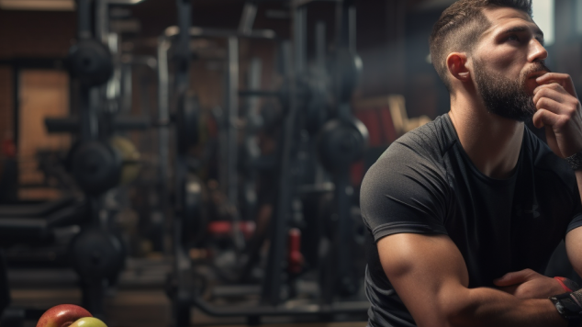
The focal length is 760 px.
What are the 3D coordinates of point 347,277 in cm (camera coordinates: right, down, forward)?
(30, 60, 400)

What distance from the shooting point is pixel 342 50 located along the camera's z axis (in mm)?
3858

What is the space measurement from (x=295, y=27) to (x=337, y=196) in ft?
3.21

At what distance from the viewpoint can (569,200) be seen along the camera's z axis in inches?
56.5

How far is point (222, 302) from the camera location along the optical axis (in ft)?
15.6

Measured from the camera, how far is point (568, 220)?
145 centimetres

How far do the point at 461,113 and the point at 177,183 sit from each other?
8.44 ft

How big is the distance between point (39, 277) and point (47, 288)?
115 mm

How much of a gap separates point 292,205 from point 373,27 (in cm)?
685

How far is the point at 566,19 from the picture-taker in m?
8.17

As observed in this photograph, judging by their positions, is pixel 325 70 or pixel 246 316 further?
pixel 325 70

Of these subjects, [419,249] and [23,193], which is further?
[23,193]

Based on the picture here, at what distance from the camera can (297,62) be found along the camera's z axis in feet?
13.8

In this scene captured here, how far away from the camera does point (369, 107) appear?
326 inches

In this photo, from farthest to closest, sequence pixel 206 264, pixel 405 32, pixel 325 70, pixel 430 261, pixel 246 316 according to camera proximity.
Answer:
pixel 405 32
pixel 206 264
pixel 325 70
pixel 246 316
pixel 430 261

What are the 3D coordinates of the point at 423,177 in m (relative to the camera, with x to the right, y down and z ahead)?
(0.22, 0.02, 1.29)

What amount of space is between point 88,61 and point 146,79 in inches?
158

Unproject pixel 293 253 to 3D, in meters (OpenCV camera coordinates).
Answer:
(0.01, 0.55, 4.66)

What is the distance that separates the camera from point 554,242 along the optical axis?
1.45 m

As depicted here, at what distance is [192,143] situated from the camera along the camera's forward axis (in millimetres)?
3790

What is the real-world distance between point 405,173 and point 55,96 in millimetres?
12437

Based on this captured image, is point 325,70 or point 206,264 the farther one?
point 206,264

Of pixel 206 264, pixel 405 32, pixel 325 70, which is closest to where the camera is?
pixel 325 70
